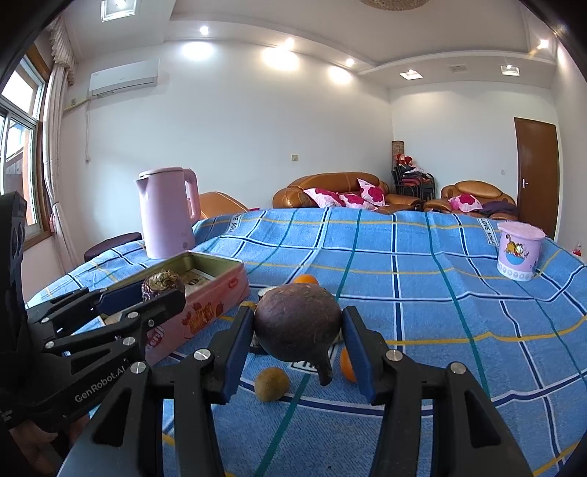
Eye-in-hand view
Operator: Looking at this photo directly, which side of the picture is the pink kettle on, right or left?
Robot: left
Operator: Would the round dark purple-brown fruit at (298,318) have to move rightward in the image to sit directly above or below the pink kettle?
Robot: no
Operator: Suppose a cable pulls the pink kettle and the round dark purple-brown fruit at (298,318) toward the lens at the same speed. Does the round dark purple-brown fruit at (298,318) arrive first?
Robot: yes
